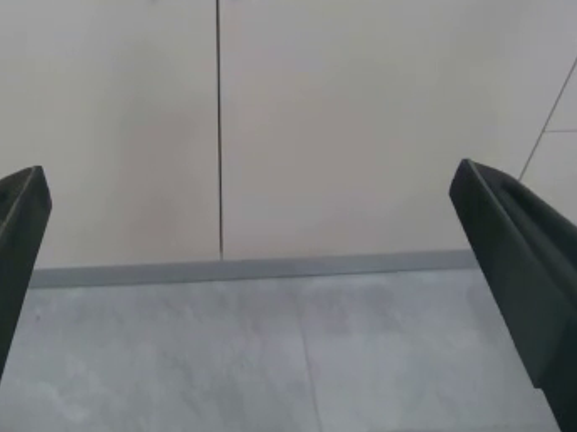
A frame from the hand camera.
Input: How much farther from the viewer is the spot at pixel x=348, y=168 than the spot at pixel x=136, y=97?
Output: 135 millimetres farther.
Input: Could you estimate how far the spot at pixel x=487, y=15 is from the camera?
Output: Approximately 587 millimetres.
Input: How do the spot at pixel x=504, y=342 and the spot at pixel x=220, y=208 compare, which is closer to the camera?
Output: The spot at pixel x=220, y=208 is nearer the lens.
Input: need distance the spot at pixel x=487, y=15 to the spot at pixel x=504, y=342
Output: Roughly 522 millimetres in a straight line.
